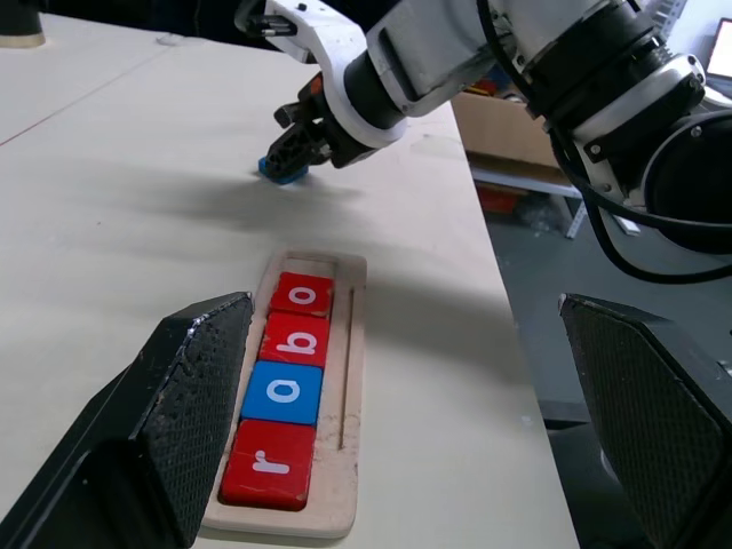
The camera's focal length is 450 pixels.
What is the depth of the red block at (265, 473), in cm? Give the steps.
Actual span: about 3.3 cm
Edges: (262, 507), (272, 423)
Span in the image = sqrt((272 - 262)^2 + (507 - 423)^2) = 85 px
Distance from the camera = focal length * actual span / span in the image = 450 * 3.3 / 85 = 17.5 cm
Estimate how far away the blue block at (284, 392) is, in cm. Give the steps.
Actual span: about 3.3 cm
Edges: (247, 388), (319, 396)
Span in the image = sqrt((319 - 247)^2 + (396 - 388)^2) = 72 px
Distance from the camera = focal length * actual span / span in the image = 450 * 3.3 / 72 = 20.6 cm
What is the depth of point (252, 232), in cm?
31.6
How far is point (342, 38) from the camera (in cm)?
30.0
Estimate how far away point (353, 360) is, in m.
0.234
